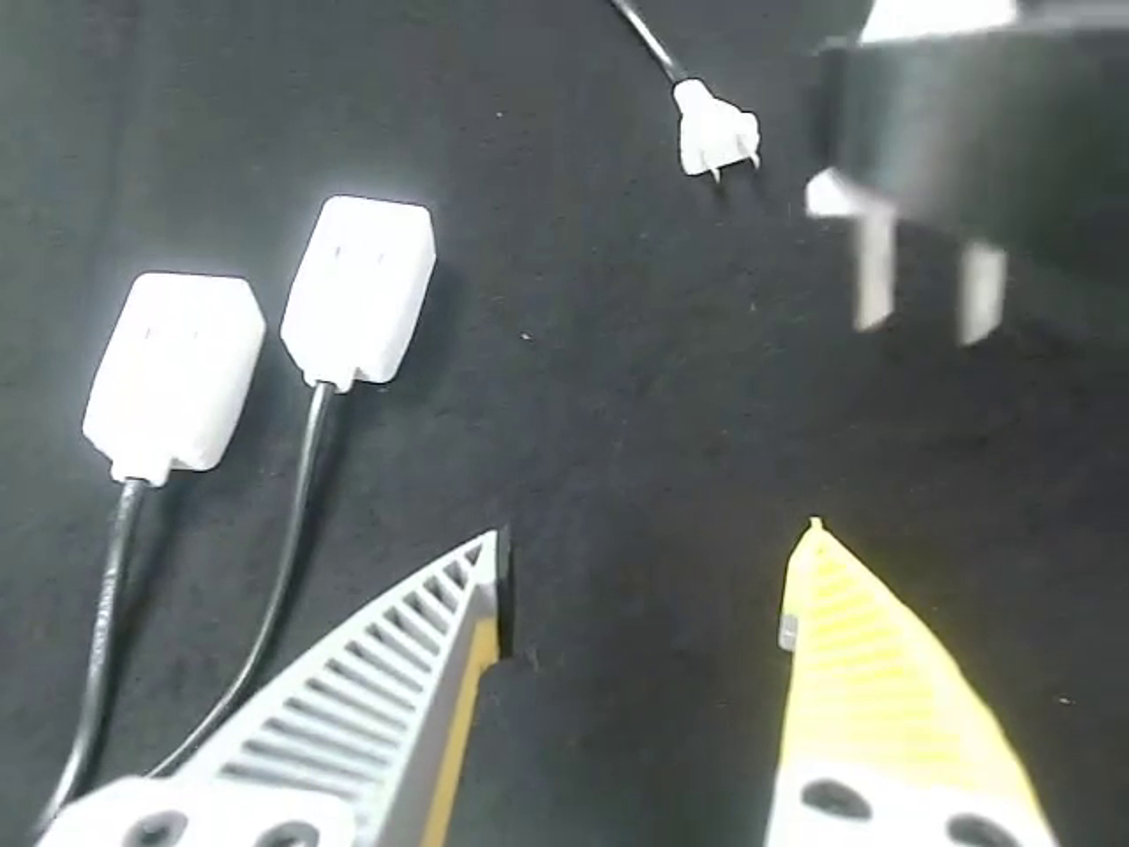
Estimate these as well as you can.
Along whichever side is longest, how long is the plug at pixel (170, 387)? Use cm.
Looks like 5.4 cm.
